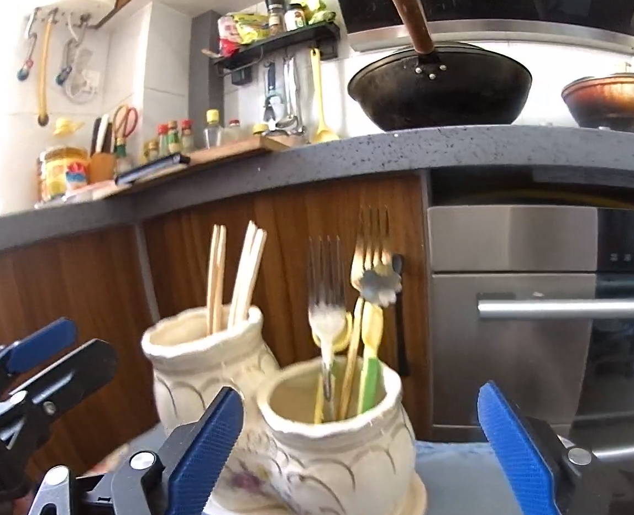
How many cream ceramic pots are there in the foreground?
There are two cream ceramic pots.
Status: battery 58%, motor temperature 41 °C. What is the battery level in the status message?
The battery level is 58%.
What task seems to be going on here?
Picking up or placing utensils
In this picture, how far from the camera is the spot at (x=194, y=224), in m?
The depth is 0.500m.
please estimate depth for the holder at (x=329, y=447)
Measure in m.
The holder at (x=329, y=447) sits about 0.143m away.
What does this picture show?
A kitchen seen from a gripper with blue-padded fingers, with two cream ceramic pots holding chopsticks and forks in front of a counter, a wok and an oven.
